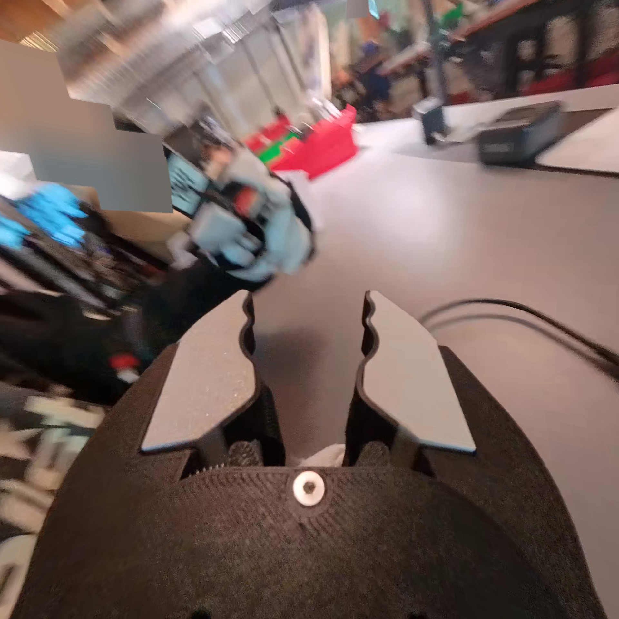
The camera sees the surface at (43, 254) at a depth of 0.636 metres.
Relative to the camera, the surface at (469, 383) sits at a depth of 0.077 metres.
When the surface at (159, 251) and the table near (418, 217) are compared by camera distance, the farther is the surface at (159, 251).
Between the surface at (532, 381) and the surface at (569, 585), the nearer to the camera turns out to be the surface at (569, 585).
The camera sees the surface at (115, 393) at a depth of 0.337 metres.
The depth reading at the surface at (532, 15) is 1.338 metres.
